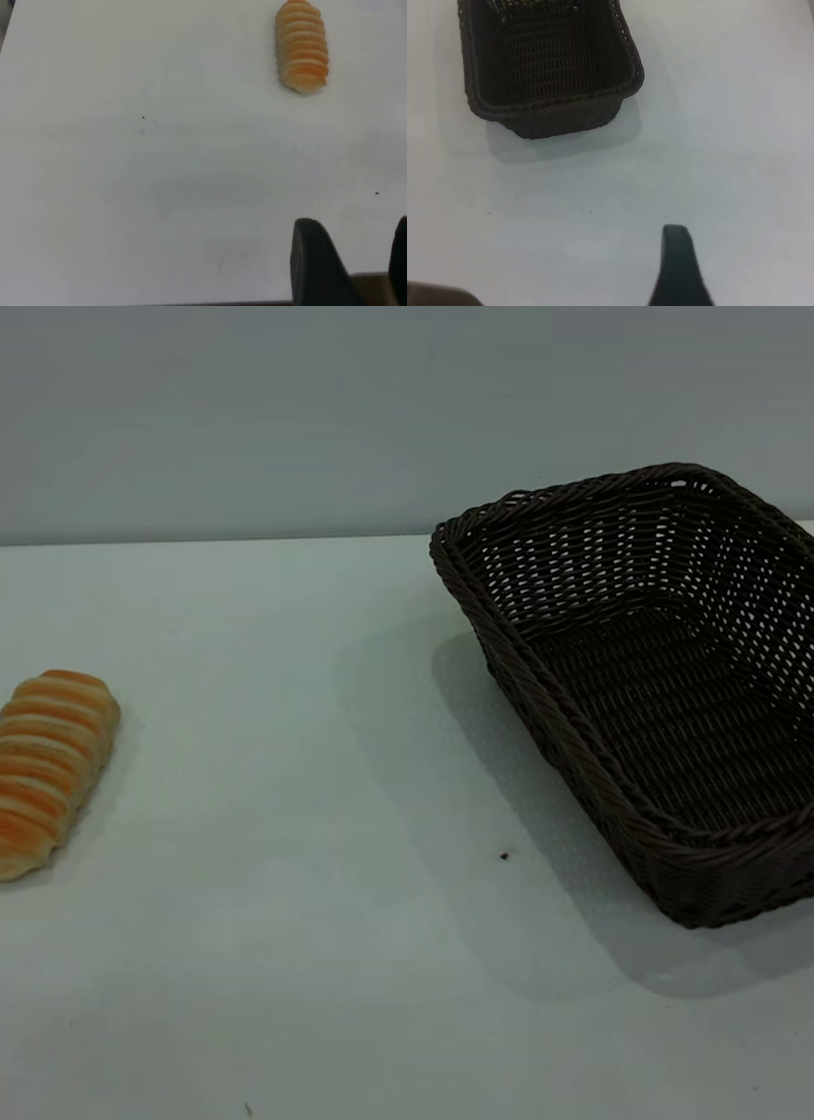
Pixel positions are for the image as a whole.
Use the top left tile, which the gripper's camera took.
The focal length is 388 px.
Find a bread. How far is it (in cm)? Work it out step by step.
Location: (301, 46)
Edge pixels: (275, 50), (326, 43)
Span in pixels = sqrt((326 - 275)^2 + (50 - 43)^2) = 51 px
True span: about 6.7 cm
Depth = focal length * true span / span in pixels = 388 * 6.7 / 51 = 51.0 cm
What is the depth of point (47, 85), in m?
0.53
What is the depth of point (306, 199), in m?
0.46
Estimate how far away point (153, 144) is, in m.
0.49
